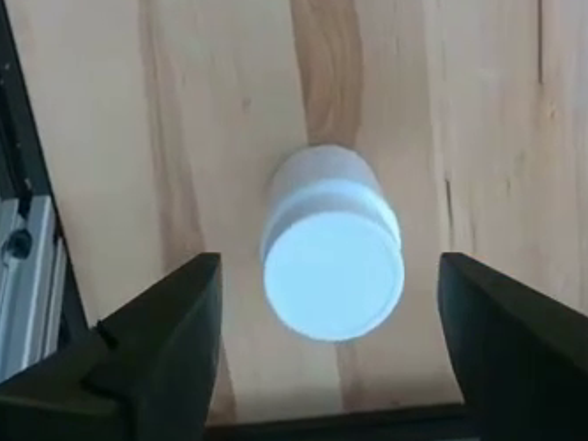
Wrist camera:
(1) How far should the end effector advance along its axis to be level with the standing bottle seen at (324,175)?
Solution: 0.063 meters
